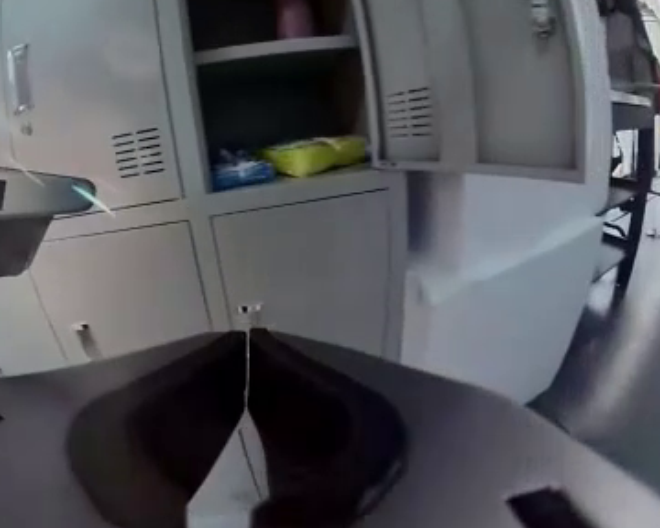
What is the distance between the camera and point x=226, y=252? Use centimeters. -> 37 cm
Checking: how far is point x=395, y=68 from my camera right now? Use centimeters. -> 31 cm
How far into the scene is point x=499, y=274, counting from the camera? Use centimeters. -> 45 cm
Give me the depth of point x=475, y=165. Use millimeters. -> 280 mm
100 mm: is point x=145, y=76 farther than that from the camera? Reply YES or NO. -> YES
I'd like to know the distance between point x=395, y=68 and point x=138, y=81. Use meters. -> 0.34 m
